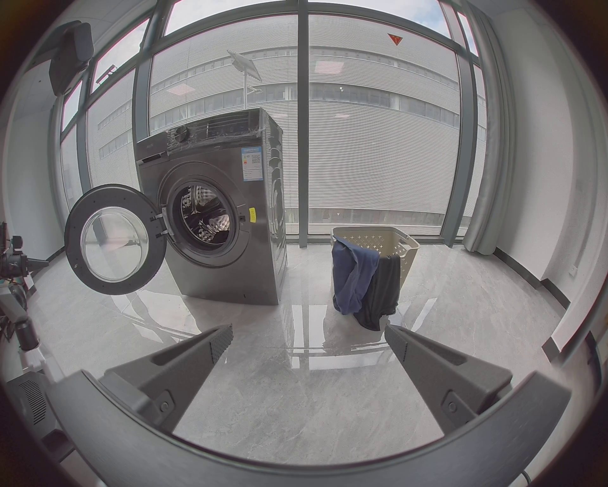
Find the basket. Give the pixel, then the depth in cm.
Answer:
(379, 245), 86.4 cm

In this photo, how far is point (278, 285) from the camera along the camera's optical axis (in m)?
0.764

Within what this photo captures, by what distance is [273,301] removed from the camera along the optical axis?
0.770m

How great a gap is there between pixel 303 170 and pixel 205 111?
0.972 m

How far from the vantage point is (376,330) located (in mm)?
650

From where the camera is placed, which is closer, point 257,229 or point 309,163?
point 257,229

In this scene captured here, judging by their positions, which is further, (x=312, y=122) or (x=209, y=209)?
(x=312, y=122)

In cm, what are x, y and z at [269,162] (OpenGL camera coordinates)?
(-12.4, 27.9, -53.3)

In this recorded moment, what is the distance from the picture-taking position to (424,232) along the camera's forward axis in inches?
57.99

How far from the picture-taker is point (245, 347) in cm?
58.9

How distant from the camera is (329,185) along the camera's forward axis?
1282 mm

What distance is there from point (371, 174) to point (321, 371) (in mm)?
1350

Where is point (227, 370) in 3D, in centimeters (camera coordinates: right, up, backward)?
(-29.3, -48.6, -48.8)

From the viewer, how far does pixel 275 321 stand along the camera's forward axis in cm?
71.5

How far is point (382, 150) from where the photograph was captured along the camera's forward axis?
1.140 m

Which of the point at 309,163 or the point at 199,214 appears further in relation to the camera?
the point at 309,163

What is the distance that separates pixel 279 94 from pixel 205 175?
959mm

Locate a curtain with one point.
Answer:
[490,159]

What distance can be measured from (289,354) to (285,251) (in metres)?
0.580
